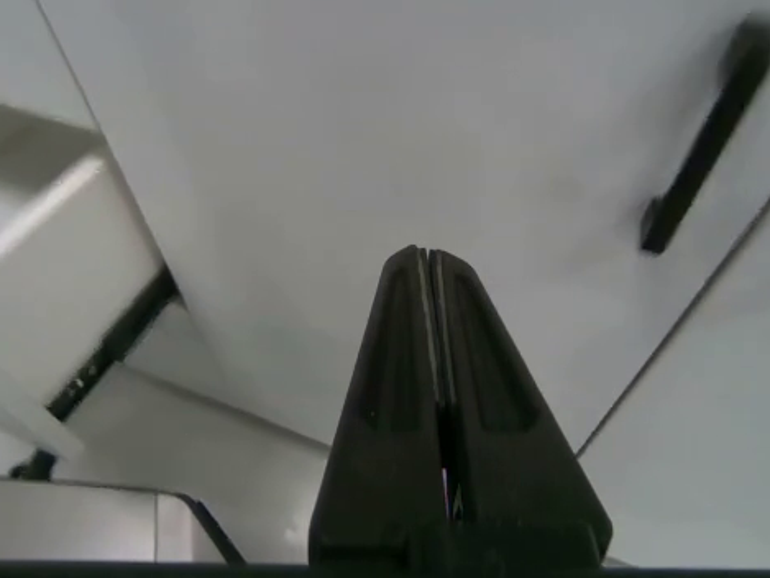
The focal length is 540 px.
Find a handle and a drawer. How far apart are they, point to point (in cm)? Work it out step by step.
Handle: at (752, 46), depth ≈ 19.9 cm
Drawer: at (12, 265), depth ≈ 36.2 cm
Gap in the image plane ≈ 39.8 cm
Depth gap = 36.2 - 19.9 = 16.3 cm
Total distance = sqrt(gap in the image plane^2 + depth gap^2) = sqrt(39.8^2 + 16.3^2) = 43.0 cm
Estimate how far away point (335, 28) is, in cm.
25.5
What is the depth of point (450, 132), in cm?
27.9
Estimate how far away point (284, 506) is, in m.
0.720
